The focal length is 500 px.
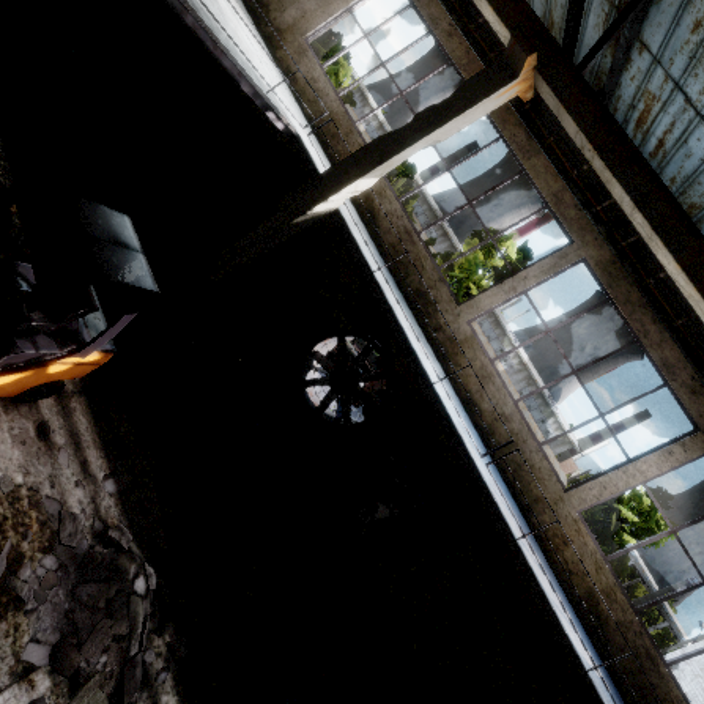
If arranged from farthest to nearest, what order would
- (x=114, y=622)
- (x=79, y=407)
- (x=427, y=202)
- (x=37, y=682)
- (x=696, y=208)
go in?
(x=427, y=202) > (x=696, y=208) > (x=79, y=407) > (x=114, y=622) > (x=37, y=682)

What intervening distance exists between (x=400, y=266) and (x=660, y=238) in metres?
5.23

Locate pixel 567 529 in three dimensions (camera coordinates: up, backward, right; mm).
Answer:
(-3268, -9731, 4033)

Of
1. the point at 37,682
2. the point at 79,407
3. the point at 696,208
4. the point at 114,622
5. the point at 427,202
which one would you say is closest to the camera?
the point at 37,682

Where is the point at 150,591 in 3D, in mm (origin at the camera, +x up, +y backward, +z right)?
(-2830, -6342, -2412)

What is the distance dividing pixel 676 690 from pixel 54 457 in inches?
416

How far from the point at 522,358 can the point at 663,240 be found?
4646cm

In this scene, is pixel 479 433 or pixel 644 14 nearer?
pixel 644 14

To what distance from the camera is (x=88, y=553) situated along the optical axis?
6035mm

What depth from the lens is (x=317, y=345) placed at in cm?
1136

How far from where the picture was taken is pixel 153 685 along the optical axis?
607 cm

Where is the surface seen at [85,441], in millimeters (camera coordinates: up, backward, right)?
(-1141, -6755, -3482)

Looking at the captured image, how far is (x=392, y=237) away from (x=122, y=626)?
834 centimetres

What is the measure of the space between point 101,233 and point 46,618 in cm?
387

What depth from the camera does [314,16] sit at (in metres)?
11.9

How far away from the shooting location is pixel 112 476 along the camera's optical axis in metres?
6.89

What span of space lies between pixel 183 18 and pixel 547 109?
7466 mm

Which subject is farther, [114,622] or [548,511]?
[548,511]

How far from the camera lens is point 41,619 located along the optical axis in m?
5.25

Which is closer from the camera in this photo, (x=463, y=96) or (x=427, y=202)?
(x=463, y=96)

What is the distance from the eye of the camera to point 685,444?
921 cm

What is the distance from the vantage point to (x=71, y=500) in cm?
618

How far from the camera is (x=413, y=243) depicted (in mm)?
10854
